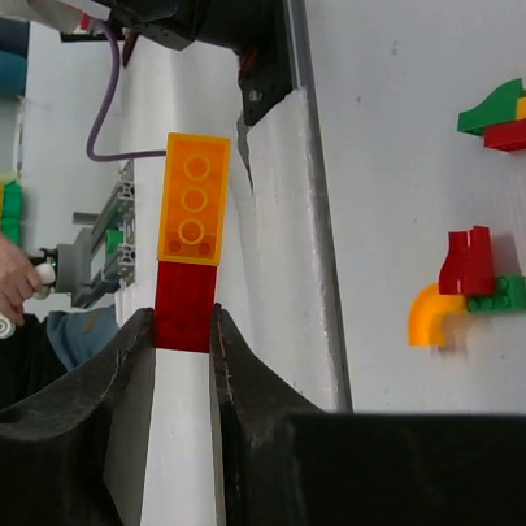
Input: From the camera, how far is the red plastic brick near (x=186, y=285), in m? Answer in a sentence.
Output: The red plastic brick near (x=186, y=285) appears at a camera distance of 0.134 m.
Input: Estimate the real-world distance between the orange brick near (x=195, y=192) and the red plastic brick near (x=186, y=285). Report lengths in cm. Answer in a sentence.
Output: The Euclidean distance from the orange brick near (x=195, y=192) to the red plastic brick near (x=186, y=285) measures 2.5 cm.
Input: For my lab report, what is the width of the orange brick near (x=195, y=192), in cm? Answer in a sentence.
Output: The true width of the orange brick near (x=195, y=192) is 1.5 cm.
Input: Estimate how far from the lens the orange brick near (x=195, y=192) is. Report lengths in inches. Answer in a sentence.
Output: Seen from the camera, the orange brick near (x=195, y=192) lies at a depth of 5.0 in.
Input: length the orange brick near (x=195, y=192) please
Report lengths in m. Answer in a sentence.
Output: The maximum extent of the orange brick near (x=195, y=192) is roughly 0.031 m.
